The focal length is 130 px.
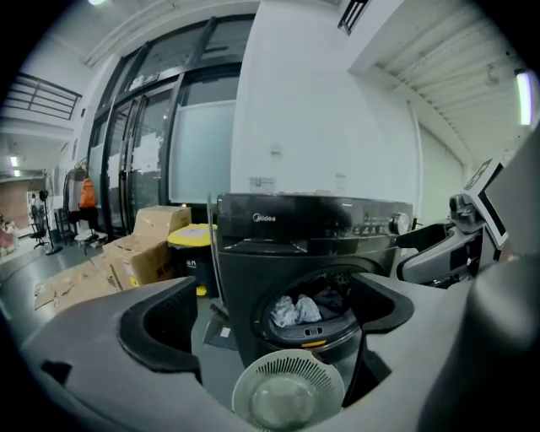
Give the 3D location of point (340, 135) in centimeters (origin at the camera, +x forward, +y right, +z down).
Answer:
(96.5, 62.2, -72.5)

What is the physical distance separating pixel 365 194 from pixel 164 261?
1866mm

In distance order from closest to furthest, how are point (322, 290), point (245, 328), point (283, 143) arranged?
point (245, 328) → point (322, 290) → point (283, 143)

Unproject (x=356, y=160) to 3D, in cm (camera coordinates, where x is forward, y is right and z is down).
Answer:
(101.3, 79.2, -51.0)

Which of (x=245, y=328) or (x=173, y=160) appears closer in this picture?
(x=245, y=328)

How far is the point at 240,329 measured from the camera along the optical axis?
316 millimetres

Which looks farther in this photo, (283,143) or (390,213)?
(283,143)

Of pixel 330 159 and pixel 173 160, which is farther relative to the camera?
pixel 173 160

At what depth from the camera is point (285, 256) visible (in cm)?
26.7

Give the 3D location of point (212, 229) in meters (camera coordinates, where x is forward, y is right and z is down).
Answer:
(0.557, -0.277, 0.066)

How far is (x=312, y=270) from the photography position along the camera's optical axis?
277 millimetres

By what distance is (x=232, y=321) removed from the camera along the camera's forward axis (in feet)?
1.02

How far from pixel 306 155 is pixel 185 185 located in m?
1.37

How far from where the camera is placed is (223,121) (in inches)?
46.50

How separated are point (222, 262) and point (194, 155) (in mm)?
1476

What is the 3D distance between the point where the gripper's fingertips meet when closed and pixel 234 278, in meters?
0.22

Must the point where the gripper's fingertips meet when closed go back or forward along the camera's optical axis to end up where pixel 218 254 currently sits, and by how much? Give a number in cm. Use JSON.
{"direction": "forward", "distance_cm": 16.3}

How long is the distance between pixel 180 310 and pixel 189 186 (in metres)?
1.60

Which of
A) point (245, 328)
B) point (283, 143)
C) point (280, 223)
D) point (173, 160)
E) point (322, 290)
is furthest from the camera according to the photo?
point (173, 160)

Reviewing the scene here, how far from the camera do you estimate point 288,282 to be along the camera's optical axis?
11.26 inches

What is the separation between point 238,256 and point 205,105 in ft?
5.92

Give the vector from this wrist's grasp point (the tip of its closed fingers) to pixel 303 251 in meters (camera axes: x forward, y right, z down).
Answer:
(0.155, 0.060, 0.027)

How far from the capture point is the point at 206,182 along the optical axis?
1321mm

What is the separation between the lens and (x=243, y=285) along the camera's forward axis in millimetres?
284

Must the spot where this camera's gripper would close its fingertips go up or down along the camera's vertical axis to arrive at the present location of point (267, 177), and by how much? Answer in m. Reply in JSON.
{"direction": "up", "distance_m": 0.249}

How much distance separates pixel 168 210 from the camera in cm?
96.6

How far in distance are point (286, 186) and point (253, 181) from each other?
452 mm
